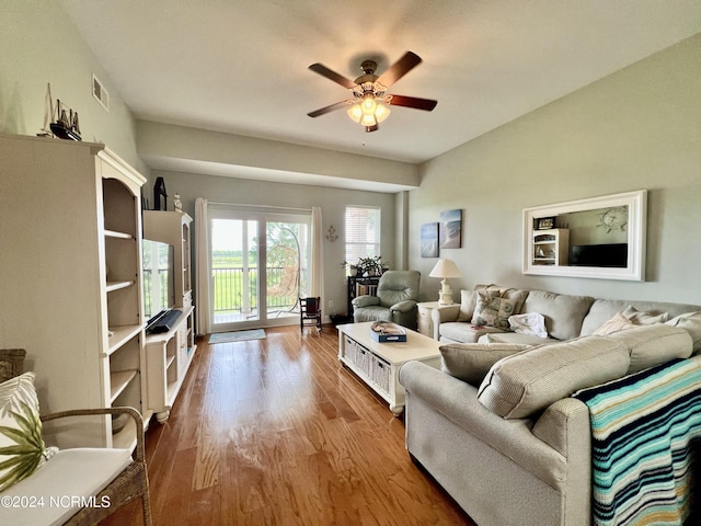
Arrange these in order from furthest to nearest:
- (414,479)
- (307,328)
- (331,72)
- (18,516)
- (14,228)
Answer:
(307,328) → (331,72) → (414,479) → (14,228) → (18,516)

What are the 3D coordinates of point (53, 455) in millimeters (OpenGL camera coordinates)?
(-1169, -756, -1111)

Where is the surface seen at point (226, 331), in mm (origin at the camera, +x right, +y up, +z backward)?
(-2030, -1118, -4617)

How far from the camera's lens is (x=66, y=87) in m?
1.86

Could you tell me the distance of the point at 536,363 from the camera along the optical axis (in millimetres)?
1048

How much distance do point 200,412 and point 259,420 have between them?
0.52 m

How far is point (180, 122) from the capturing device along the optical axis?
11.4ft

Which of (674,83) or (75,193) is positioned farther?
(674,83)

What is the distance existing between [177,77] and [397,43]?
77.9 inches

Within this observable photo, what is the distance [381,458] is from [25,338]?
1.93m

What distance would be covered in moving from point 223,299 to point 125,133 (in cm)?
261

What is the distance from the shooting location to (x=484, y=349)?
4.38ft

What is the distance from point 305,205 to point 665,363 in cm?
465

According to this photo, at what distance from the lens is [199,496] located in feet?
4.89

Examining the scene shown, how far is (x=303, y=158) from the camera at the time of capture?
4.25m

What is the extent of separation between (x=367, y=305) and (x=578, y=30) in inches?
145

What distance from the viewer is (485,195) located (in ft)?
12.8

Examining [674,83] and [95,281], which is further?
[674,83]

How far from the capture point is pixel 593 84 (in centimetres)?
270

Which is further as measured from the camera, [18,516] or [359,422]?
[359,422]

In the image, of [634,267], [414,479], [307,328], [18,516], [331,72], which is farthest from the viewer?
[307,328]

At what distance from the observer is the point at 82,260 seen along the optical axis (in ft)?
4.33

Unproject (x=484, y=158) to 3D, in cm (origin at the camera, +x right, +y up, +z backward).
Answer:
(185, 144, -390)
